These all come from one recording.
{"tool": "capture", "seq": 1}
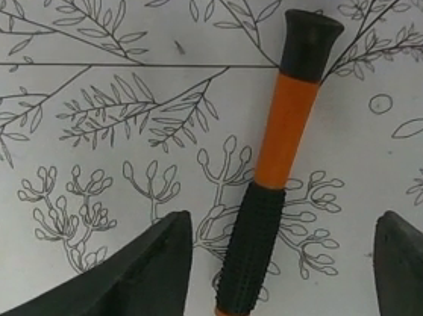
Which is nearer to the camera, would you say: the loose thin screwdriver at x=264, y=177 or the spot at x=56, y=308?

spot at x=56, y=308

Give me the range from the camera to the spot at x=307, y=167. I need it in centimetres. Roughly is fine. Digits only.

17

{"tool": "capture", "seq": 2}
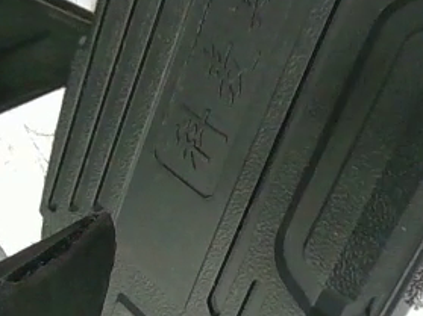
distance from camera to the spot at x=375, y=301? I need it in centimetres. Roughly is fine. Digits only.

18

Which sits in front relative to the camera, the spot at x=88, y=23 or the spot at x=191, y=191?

spot at x=191, y=191

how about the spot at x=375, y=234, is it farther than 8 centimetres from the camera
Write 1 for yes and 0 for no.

1

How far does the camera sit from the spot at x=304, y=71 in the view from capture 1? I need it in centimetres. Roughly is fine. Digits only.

15

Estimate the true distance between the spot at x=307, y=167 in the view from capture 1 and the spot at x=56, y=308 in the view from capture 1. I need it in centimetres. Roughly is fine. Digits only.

10

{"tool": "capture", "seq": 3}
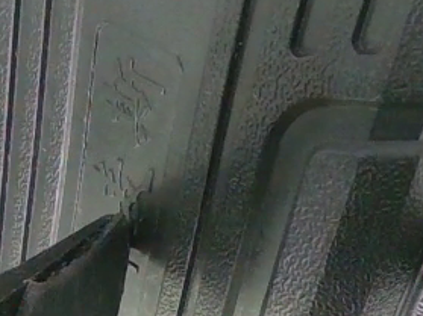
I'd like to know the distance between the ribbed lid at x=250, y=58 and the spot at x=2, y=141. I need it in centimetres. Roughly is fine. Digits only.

10

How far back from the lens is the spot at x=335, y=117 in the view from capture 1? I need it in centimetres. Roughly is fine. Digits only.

17

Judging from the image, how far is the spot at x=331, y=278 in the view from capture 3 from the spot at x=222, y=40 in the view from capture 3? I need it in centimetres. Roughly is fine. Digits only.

5

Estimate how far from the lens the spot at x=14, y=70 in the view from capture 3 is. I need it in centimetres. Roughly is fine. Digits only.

17

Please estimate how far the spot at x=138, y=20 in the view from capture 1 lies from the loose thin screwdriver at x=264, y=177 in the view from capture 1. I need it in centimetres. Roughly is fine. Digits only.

6

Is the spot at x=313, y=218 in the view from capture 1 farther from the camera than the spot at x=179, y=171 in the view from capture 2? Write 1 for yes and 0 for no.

0

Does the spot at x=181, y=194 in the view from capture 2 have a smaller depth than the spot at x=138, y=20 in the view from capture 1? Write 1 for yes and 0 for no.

0

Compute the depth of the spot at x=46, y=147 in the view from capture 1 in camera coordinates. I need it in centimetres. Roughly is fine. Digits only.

19

